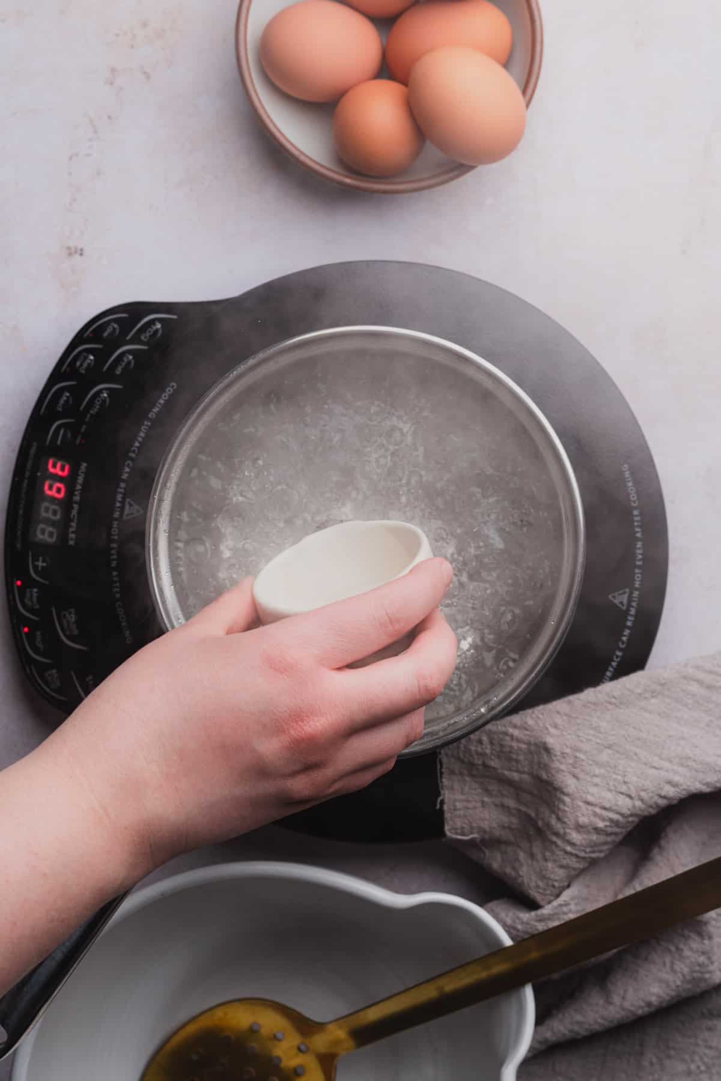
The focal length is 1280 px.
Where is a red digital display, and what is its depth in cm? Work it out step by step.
Pixel: (50, 501)
Endpoints: (43, 543), (57, 459)
Size in pixels = sqrt((57 - 43)^2 + (543 - 459)^2) = 85 px
Physical size: about 3.9 cm
Depth = focal length * physical size / size in pixels = 1280 * 3.9 / 85 = 58.7 cm
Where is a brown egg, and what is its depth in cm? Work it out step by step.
Pixel: (467, 105)
Endpoints: (420, 59), (511, 149)
Size in pixels = sqrt((511 - 420)^2 + (149 - 59)^2) = 128 px
Physical size: about 5.7 cm
Depth = focal length * physical size / size in pixels = 1280 * 5.7 / 128 = 57.0 cm
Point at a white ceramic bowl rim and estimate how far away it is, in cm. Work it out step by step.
Pixel: (316, 540)
Endpoints: (253, 587), (422, 531)
Size in pixels = sqrt((422 - 253)^2 + (587 - 531)^2) = 178 px
Physical size: about 6.8 cm
Depth = focal length * physical size / size in pixels = 1280 * 6.8 / 178 = 48.9 cm
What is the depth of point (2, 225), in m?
0.648
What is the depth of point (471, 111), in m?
0.568
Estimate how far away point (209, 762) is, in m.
0.456
